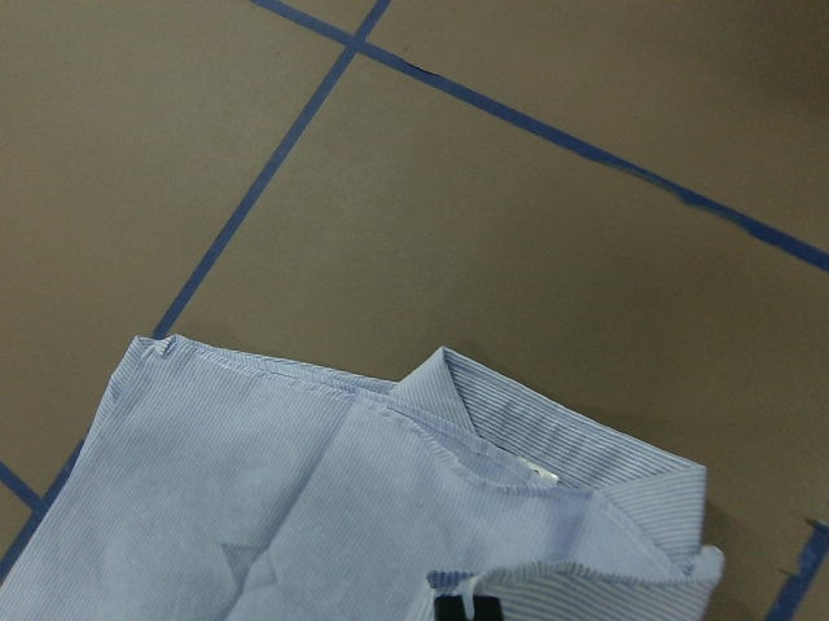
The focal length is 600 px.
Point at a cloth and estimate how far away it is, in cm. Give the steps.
Position in the image: (246, 485)
Edges: (70, 477), (703, 482)
Apparent size = √((703 − 70)² + (482 − 477)²) = 633 px
Real size ≈ 38.2 cm
Distance = focal length × real size ÷ apparent size = 600 × 38.2 ÷ 633 = 36.2 cm
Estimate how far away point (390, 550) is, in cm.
33.0
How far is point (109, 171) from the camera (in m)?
0.46
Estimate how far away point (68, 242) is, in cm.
44.7
